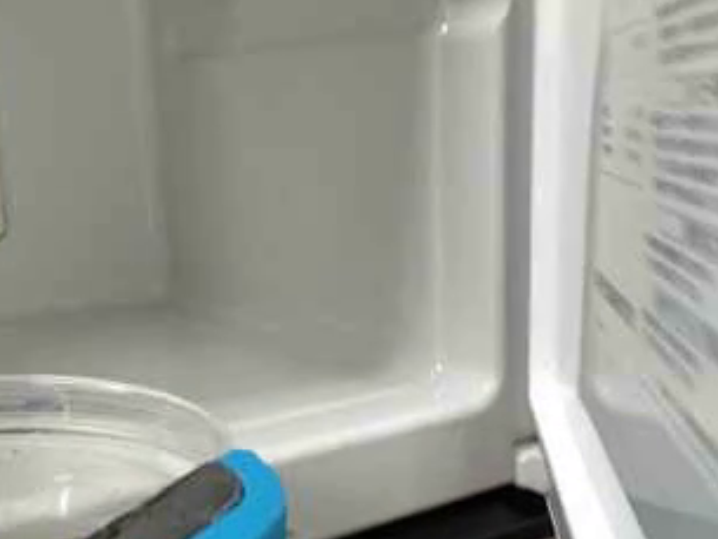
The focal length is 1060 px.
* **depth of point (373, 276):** 410 millimeters
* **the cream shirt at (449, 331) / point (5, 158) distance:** not found
